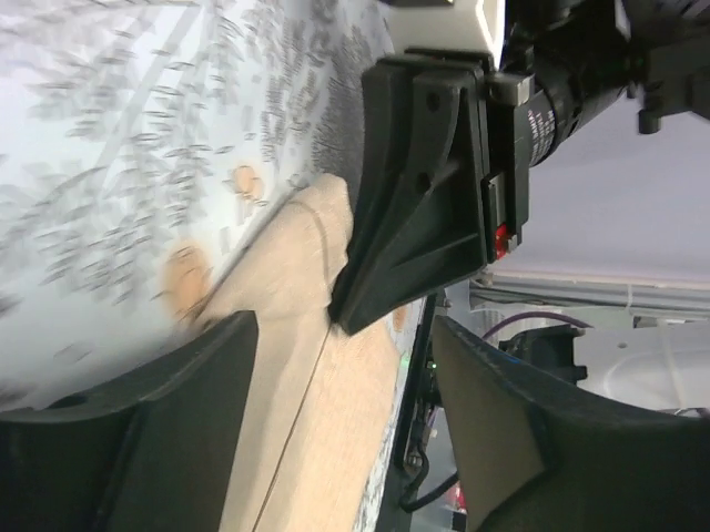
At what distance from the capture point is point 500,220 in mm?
208

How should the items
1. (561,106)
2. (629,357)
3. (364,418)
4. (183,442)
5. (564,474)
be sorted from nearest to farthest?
1. (564,474)
2. (183,442)
3. (561,106)
4. (364,418)
5. (629,357)

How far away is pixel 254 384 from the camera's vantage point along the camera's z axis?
160mm

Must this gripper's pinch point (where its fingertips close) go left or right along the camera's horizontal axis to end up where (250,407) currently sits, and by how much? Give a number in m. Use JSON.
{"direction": "left", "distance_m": 0.033}

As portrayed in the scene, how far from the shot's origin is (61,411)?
63 mm

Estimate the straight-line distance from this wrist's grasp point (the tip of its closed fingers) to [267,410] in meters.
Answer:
0.050

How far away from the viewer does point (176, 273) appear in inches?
5.10

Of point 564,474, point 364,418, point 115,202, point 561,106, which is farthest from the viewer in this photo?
point 364,418

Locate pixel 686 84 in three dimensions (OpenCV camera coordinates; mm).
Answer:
(155, -84, 196)

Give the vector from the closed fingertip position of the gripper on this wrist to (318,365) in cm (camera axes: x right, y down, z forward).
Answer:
(-1.1, 2.6, 5.2)

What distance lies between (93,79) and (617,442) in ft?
0.405

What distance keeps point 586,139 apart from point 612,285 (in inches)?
11.87

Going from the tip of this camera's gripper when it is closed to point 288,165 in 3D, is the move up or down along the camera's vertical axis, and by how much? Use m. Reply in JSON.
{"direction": "up", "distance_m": 0.062}

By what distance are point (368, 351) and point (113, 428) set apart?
0.627 feet

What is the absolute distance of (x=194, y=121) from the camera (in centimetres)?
13.3

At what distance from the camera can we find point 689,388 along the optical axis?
32.2 cm

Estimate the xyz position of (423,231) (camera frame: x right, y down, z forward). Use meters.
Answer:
(0.036, -0.018, 0.203)

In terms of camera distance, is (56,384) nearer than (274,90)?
Yes

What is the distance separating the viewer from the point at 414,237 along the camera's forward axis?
202 mm

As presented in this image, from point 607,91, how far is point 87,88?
24.1 centimetres

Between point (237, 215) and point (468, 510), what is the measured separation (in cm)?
11.5

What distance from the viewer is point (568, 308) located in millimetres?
721

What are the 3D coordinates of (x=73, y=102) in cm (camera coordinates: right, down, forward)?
(-6.2, -3.8, 9.8)

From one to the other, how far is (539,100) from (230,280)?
0.542 ft

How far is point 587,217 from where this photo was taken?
60.9cm

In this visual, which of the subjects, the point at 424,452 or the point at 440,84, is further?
the point at 424,452
